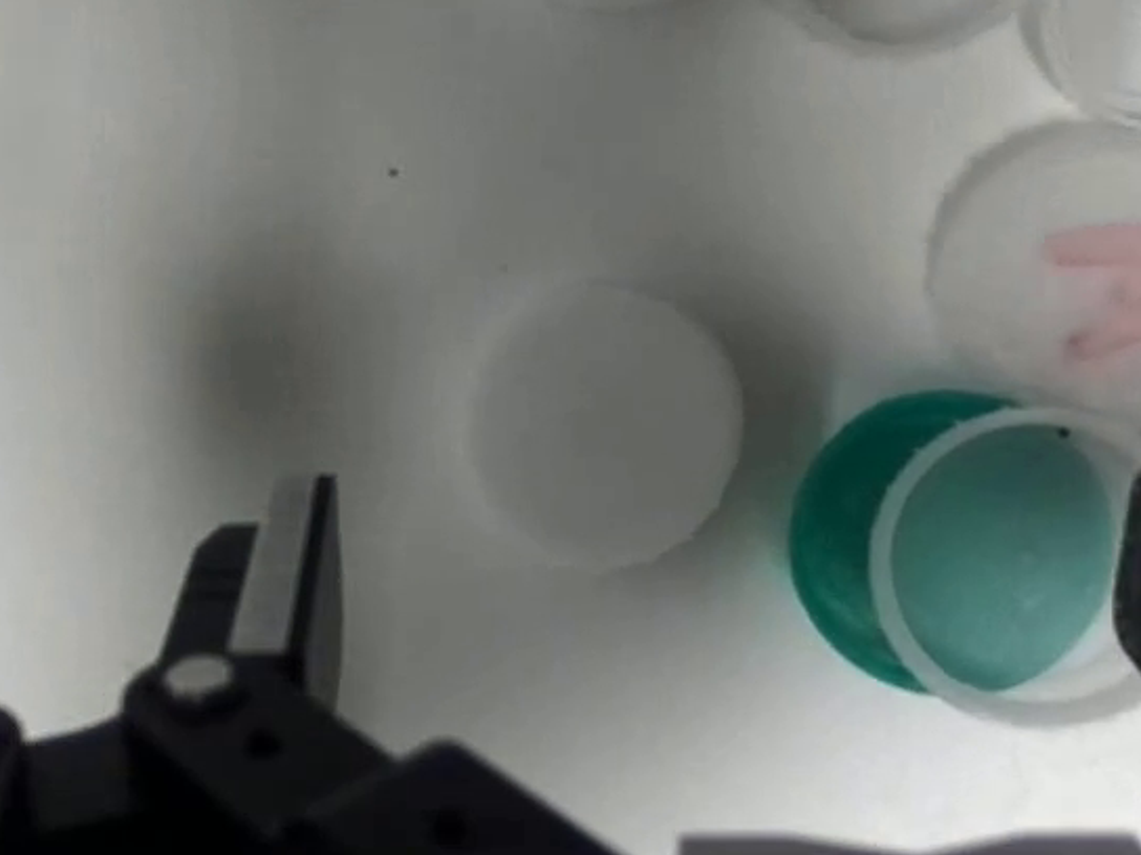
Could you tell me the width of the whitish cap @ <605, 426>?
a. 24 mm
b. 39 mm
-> b
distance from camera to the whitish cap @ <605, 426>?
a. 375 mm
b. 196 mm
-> b
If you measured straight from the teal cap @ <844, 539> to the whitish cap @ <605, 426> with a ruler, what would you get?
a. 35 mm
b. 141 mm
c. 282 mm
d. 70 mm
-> a
